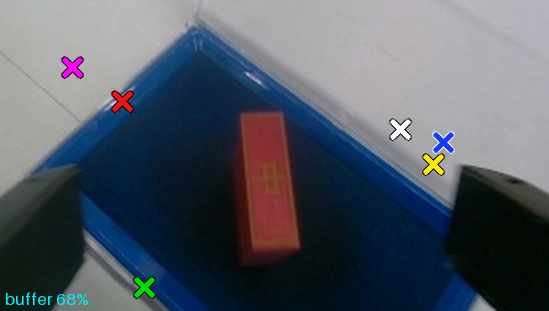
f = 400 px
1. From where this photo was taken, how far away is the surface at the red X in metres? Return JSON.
{"value_m": 0.135}
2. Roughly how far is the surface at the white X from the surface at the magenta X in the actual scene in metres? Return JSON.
{"value_m": 0.135}
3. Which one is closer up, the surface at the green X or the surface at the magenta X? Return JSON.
{"value": "surface at the green X"}
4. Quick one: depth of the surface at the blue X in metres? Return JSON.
{"value_m": 0.168}
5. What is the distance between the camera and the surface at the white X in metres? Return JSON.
{"value_m": 0.167}
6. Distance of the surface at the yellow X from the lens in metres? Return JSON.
{"value_m": 0.163}
